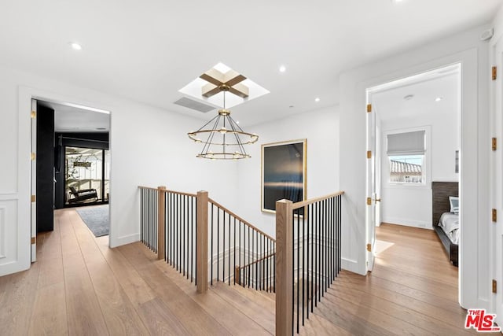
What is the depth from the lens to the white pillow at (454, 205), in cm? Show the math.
Edges: (453, 196), (454, 213)
Actual size parallel to the image plane: about 36.0 cm
Size in pixels = sqrt((454 - 453)^2 + (213 - 196)^2) = 17 px
Focal length: about 190 px
Distance = focal length * actual size / size in pixels = 190 * 36.0 / 17 = 402.4 cm
